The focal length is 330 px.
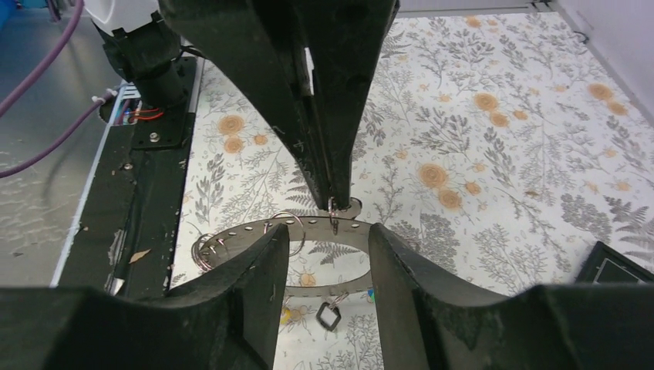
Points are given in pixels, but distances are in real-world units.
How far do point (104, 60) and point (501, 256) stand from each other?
699 mm

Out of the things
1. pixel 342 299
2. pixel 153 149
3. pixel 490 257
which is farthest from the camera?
pixel 153 149

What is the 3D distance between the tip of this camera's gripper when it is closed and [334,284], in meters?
0.242

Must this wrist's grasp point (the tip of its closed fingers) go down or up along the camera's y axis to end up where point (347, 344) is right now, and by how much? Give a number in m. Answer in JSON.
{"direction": "down", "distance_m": 0.143}

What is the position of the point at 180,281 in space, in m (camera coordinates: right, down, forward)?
(-0.170, 0.106, 0.377)

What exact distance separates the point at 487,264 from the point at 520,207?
9.9cm

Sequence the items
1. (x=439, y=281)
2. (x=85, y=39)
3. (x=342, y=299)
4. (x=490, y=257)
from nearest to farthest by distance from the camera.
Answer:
(x=439, y=281), (x=342, y=299), (x=490, y=257), (x=85, y=39)

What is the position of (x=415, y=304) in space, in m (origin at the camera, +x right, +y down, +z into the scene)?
(0.017, 0.024, 0.068)

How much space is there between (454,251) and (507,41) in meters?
0.459

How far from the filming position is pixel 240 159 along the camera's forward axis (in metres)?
0.469

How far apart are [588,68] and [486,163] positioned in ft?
1.037

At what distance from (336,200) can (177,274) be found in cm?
29.9

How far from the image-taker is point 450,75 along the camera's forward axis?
0.569 meters

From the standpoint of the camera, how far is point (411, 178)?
45.6 cm

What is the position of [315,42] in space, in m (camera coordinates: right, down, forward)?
(-0.004, -0.039, 0.089)

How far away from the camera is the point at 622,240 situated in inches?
16.18

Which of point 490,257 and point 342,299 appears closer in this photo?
point 342,299

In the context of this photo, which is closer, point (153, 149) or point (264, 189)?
point (264, 189)

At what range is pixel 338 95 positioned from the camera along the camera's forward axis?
0.110 meters

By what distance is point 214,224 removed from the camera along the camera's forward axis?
1.362ft

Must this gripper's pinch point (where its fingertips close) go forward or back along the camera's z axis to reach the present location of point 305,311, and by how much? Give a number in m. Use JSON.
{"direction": "forward", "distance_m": 0.213}

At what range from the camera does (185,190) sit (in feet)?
1.446

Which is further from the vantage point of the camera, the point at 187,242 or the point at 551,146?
the point at 551,146

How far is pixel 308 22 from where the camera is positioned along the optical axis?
82 millimetres

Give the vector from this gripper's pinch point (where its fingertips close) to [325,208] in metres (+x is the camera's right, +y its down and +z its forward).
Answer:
(-0.002, -0.009, 0.013)

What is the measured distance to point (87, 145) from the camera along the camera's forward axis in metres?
0.478

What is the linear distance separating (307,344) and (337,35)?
32.8 centimetres
